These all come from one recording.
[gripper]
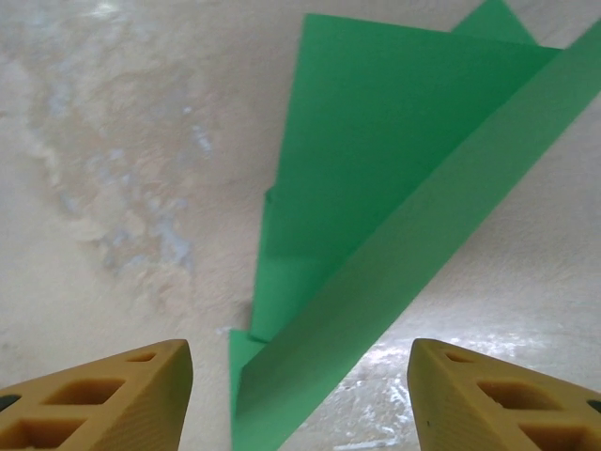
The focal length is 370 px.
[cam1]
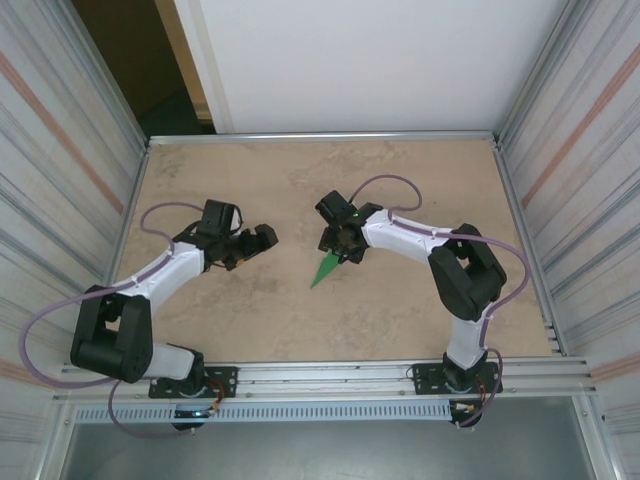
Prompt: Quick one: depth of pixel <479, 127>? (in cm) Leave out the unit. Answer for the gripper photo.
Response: 10.7

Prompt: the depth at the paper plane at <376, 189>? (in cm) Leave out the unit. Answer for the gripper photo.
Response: 12.0

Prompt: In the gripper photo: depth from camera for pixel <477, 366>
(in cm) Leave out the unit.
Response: 7.6

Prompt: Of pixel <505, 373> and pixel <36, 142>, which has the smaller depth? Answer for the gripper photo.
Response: pixel <505, 373>

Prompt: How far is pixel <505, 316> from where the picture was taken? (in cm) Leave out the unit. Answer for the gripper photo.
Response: 11.9

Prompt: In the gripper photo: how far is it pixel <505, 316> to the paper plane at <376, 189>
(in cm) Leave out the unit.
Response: 5.9

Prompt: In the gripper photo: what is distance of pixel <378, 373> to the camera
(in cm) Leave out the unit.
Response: 13.5

